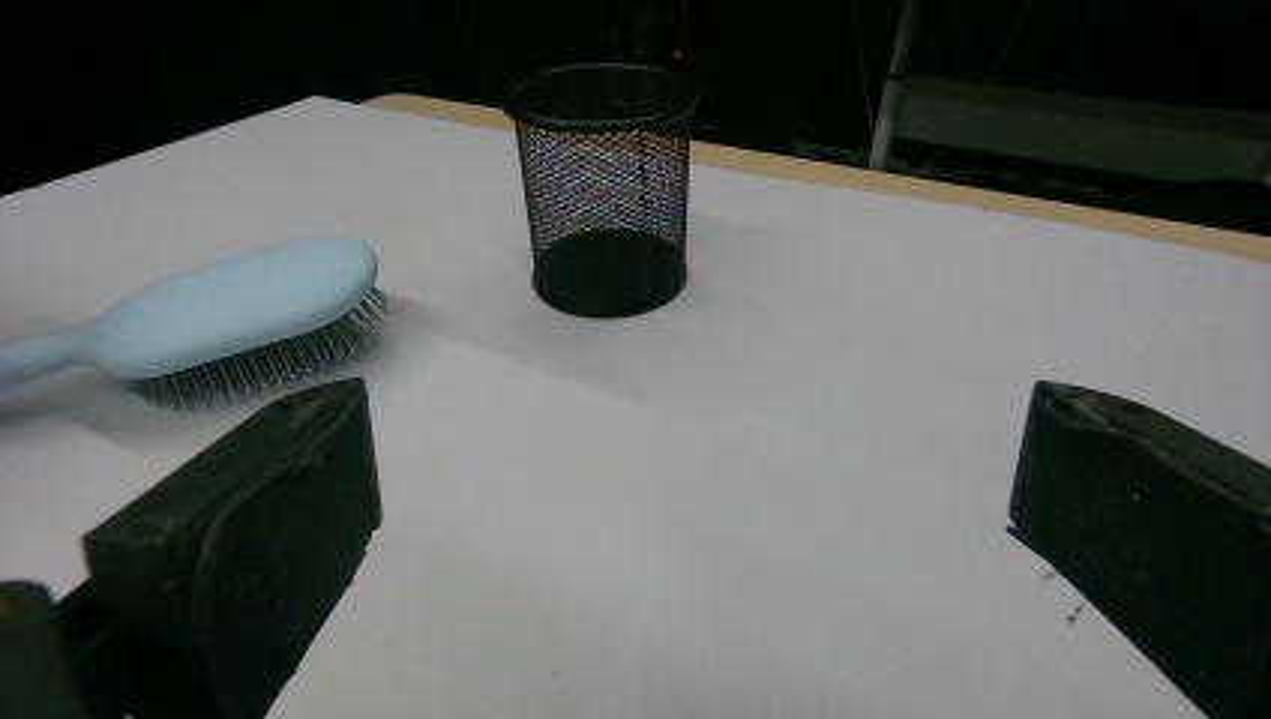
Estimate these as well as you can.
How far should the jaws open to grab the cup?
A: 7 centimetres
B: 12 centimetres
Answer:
A
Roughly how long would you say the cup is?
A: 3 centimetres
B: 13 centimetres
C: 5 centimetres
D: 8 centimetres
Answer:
B
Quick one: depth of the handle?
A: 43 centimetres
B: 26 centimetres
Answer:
B
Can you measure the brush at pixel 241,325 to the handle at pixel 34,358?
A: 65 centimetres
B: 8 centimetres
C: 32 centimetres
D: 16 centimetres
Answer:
B
